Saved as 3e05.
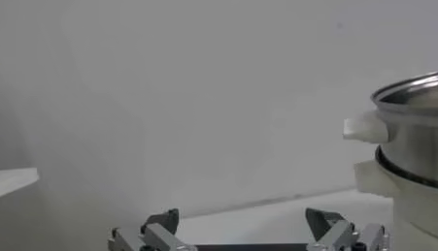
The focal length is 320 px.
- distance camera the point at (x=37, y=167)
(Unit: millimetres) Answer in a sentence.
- I'd say 716 millimeters.
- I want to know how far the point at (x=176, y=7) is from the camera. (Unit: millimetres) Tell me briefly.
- 617 millimeters from the camera.
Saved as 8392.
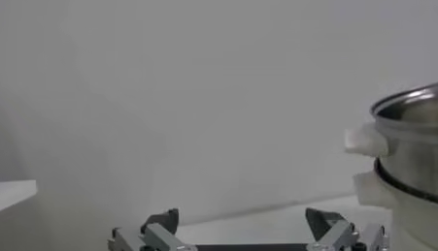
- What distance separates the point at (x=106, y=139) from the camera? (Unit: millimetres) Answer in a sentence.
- It's about 678 millimeters away.
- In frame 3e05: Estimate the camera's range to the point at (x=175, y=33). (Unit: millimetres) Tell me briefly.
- Roughly 627 millimeters.
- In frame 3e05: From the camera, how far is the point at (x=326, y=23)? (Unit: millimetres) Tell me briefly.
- About 591 millimeters from the camera.
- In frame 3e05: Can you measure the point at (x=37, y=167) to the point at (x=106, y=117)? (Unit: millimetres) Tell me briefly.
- Estimated: 206 millimeters.
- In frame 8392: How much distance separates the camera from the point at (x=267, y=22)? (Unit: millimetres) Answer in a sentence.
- It's 606 millimeters away.
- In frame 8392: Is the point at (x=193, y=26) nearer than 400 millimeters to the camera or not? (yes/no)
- no
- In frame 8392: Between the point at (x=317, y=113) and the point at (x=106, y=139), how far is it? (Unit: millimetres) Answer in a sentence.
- It's about 440 millimeters.
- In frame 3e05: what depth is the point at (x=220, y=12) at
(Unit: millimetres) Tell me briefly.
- 610 millimeters.
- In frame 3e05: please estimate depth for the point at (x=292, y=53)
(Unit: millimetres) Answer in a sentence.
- The camera is 609 millimeters from the point at (x=292, y=53).
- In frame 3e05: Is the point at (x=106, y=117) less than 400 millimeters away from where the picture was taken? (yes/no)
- no
